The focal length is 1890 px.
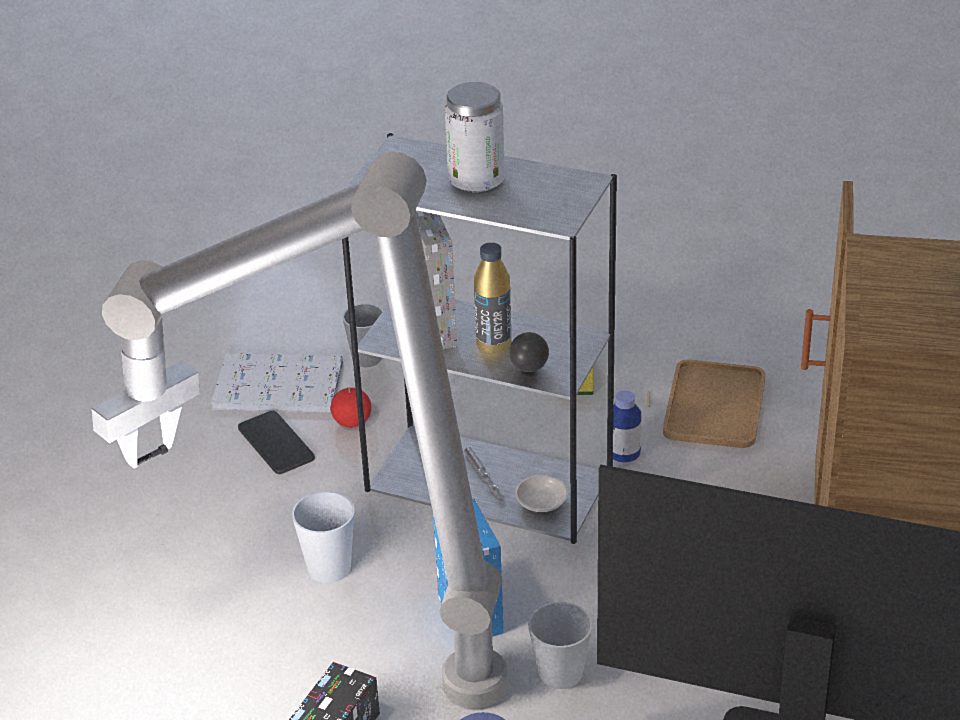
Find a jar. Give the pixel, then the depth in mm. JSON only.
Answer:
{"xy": [474, 137], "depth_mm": 2501}

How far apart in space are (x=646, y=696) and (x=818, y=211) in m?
1.25

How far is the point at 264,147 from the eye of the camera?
3726 mm

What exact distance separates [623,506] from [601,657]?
0.27m

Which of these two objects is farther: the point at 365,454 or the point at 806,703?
the point at 365,454

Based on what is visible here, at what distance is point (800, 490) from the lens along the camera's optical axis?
9.397 feet

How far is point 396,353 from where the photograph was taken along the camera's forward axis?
2.72 m

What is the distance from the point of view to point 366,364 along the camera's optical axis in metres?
3.14

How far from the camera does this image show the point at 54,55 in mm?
4063

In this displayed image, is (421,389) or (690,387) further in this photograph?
(690,387)

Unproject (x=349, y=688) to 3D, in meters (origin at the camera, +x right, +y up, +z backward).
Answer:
(-0.171, -0.430, -2.472)

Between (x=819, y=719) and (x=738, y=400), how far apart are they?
0.81 meters

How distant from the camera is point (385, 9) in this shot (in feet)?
13.74

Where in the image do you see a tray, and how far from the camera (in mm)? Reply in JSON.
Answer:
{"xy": [714, 403], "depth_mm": 3034}

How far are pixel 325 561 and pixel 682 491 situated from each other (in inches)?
27.16

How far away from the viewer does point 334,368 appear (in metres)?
3.12

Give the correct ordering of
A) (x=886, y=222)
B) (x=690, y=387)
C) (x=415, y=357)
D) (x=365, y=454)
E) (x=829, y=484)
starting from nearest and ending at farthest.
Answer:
1. (x=415, y=357)
2. (x=829, y=484)
3. (x=365, y=454)
4. (x=690, y=387)
5. (x=886, y=222)

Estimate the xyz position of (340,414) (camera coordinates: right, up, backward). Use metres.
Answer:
(-0.221, -0.086, -2.984)

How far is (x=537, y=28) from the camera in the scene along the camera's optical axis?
4092 millimetres
